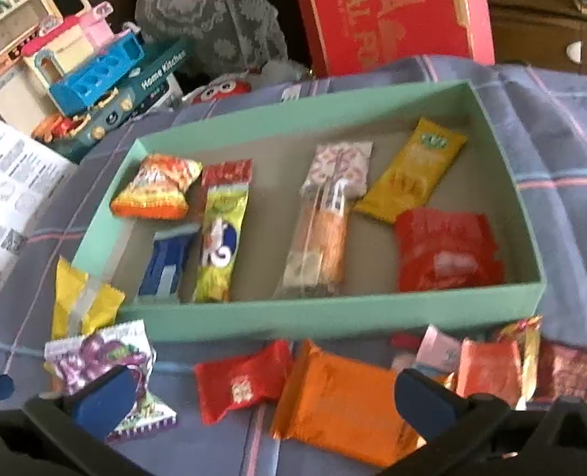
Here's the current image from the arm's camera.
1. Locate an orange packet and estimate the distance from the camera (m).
<341, 414>, 0.22 meters
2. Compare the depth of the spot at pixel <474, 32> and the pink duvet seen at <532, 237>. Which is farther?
not in this picture
